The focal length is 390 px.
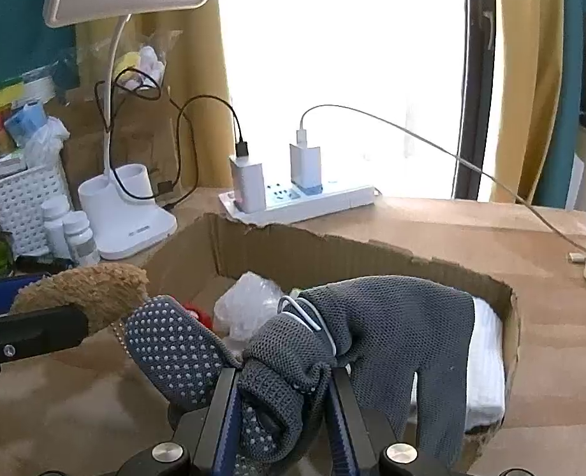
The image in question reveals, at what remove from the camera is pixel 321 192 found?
0.47 m

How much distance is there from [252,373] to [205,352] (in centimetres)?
2.1

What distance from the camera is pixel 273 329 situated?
12.0cm

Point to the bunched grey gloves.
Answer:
(390,331)

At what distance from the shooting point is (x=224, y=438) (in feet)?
0.27

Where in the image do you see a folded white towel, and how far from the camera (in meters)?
(486, 369), 0.175 meters

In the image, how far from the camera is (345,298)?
12.8cm

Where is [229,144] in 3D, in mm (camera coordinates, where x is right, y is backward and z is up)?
(-103, -629, 155)

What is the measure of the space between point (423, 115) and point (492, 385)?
5.038 ft

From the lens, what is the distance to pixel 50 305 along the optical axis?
147mm

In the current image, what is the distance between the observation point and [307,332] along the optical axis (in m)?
0.12

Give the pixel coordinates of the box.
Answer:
[288, 254]

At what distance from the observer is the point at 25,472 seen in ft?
0.62

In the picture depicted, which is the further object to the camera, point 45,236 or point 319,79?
point 319,79

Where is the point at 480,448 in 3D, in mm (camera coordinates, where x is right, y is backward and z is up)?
(88, -148, -95)

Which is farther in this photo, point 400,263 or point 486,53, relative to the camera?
point 486,53

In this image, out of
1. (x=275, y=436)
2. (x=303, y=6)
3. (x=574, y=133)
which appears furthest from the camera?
(x=303, y=6)

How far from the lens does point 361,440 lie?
7.9cm

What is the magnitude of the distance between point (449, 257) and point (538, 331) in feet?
0.42

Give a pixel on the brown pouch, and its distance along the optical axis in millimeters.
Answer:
(84, 289), 156 millimeters

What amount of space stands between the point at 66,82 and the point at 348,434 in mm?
685
